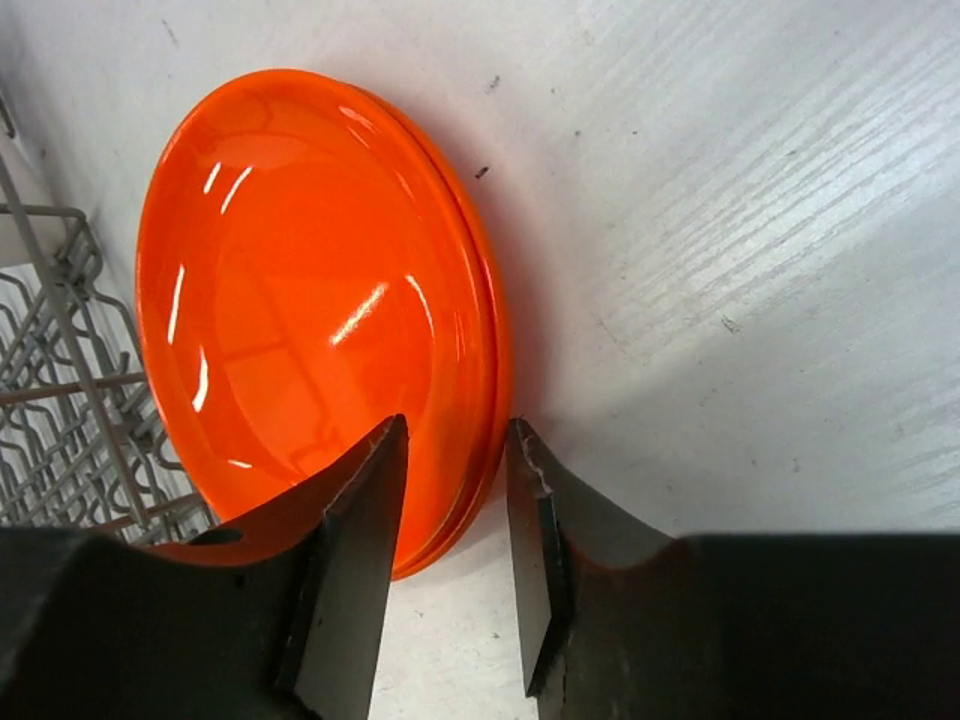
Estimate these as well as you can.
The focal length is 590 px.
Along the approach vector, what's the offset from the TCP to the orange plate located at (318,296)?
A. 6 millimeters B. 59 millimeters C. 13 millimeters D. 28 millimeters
B.
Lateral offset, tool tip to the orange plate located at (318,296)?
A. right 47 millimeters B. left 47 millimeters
B.
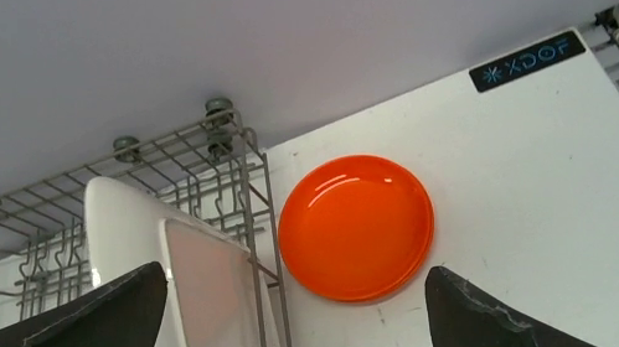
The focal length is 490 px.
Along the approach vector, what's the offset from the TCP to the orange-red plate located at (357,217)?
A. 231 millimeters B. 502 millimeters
A.
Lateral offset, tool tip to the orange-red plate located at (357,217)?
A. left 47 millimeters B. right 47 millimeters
B.
